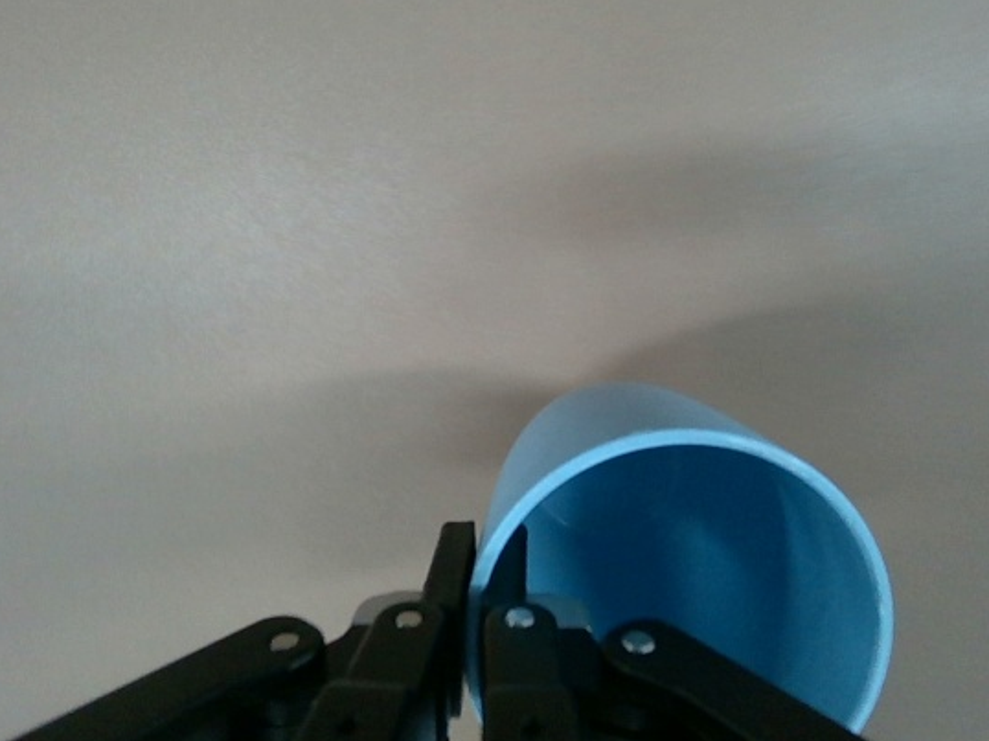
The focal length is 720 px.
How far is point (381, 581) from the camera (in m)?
0.273
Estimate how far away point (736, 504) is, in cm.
19.9
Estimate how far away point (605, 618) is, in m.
0.203
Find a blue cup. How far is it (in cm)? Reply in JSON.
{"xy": [704, 567], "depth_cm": 20.2}
